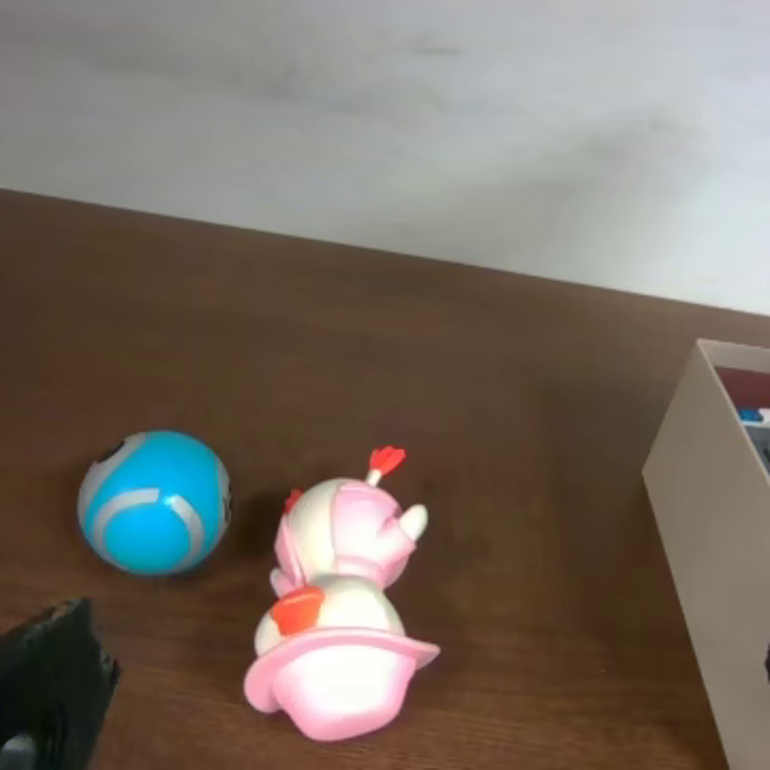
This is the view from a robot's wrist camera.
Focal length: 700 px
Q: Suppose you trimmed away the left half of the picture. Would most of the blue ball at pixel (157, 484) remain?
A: no
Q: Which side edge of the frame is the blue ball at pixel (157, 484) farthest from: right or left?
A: right
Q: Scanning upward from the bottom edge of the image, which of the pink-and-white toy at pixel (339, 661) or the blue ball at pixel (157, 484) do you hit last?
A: the blue ball
